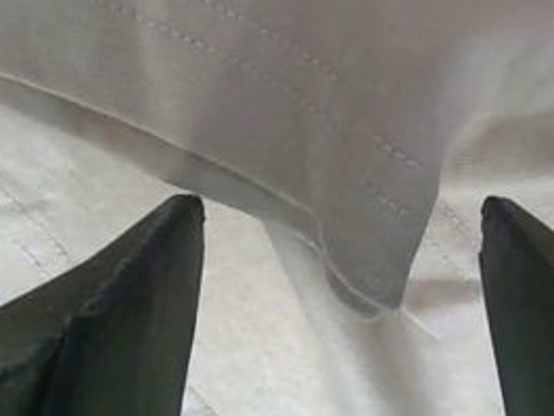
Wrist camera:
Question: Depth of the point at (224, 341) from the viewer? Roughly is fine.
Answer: Depth: 20 cm.

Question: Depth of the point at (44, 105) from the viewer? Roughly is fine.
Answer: Depth: 13 cm.

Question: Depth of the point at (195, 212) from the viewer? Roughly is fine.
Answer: Depth: 15 cm.

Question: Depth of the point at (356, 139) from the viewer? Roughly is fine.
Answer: Depth: 14 cm.

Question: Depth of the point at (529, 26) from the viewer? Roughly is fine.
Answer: Depth: 14 cm.

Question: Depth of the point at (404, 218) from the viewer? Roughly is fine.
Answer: Depth: 15 cm.

